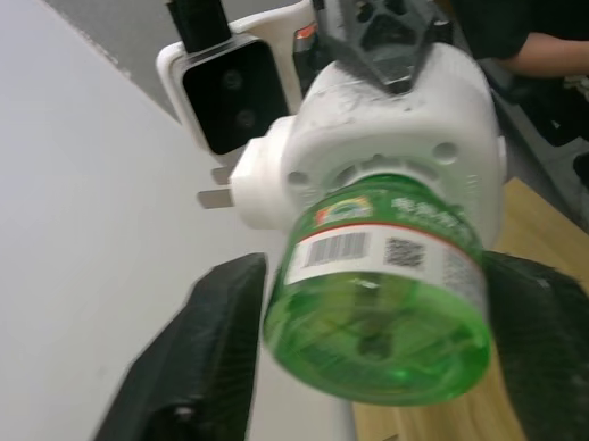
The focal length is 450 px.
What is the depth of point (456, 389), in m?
0.09
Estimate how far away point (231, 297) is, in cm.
7.3
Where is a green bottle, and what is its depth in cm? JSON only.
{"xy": [375, 319], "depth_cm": 8.1}
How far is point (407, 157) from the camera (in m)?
0.10
